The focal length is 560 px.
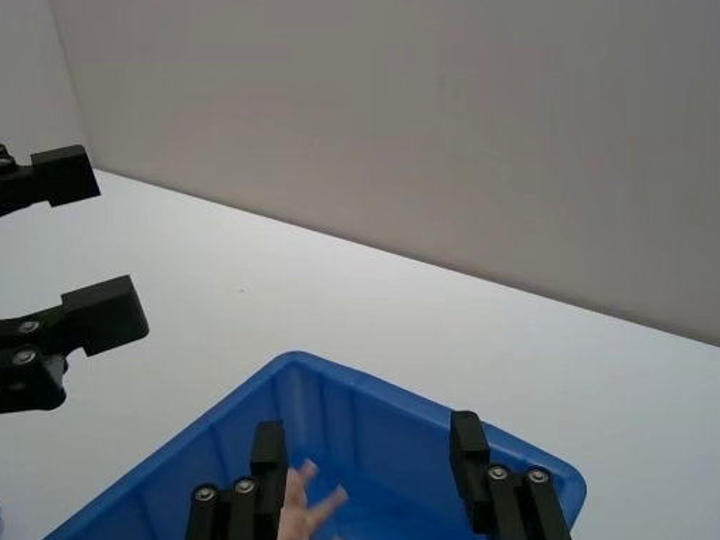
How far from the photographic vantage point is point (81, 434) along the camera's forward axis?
37.6cm

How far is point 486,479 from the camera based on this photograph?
0.145 metres

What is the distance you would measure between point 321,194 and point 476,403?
0.290 meters

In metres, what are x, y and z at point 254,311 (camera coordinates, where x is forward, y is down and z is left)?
(0.485, 0.036, 0.092)

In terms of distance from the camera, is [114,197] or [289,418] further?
[114,197]

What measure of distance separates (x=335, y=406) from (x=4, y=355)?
20.2cm

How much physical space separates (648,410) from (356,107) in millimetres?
342

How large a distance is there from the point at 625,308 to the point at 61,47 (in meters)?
0.720

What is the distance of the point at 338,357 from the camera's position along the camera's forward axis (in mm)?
430

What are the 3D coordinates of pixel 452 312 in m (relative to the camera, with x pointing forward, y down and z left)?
(0.467, 0.036, -0.077)

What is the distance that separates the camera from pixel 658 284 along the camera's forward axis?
432mm

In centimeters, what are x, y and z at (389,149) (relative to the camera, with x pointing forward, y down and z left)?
(51.5, -10.9, -2.6)

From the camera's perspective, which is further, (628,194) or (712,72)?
(628,194)

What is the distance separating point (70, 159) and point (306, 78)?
14.46 inches

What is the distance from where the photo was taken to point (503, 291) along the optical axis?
48.7 centimetres

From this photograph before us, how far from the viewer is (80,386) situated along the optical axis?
0.421 meters

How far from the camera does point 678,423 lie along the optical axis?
1.167 ft

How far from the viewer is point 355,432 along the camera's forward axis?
12.40 inches

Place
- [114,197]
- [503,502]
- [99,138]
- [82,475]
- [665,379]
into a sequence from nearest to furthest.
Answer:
[503,502]
[82,475]
[665,379]
[114,197]
[99,138]

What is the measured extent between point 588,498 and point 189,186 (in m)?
0.568

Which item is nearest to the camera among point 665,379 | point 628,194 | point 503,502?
point 503,502

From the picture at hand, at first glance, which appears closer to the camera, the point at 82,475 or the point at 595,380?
the point at 82,475

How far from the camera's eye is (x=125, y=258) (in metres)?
0.571
